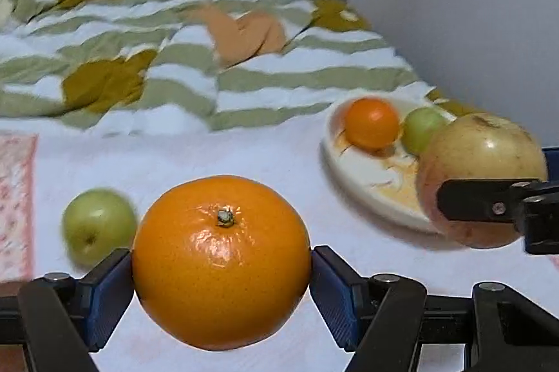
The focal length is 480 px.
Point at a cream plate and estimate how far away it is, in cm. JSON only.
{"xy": [392, 172], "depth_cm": 45.4}
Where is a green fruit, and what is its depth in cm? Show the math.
Pixel: (99, 221)
Edge pixels: (65, 241), (131, 206)
Apparent size = √((131 - 65)² + (241 - 206)²) = 75 px
Actual size ≈ 5.0 cm
Distance from the camera = focal length × actual size / apparent size = 480 × 5.0 / 75 = 32.0 cm
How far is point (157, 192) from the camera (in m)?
0.394
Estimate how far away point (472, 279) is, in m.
0.360
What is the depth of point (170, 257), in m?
0.132
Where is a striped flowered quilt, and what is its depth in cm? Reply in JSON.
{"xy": [17, 38], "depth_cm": 85.9}
